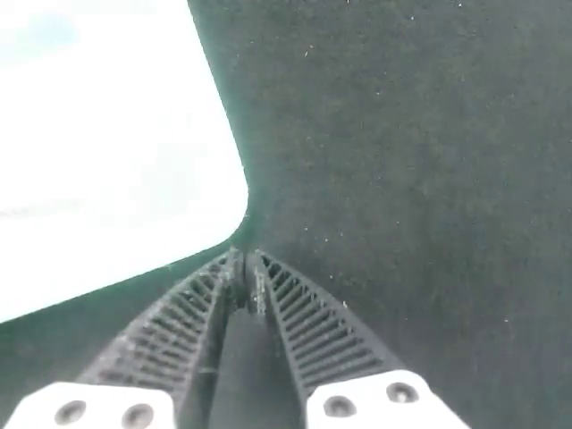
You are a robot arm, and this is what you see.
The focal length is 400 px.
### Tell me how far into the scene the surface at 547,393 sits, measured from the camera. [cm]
17.2 cm or so.

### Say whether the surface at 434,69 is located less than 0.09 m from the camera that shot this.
no

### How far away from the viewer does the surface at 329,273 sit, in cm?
Around 17.0 cm.

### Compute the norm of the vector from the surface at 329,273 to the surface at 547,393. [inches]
Around 4.2 in.

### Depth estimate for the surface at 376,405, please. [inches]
Around 3.0 in.

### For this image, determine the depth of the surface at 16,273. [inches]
The camera is 5.7 in from the surface at 16,273.

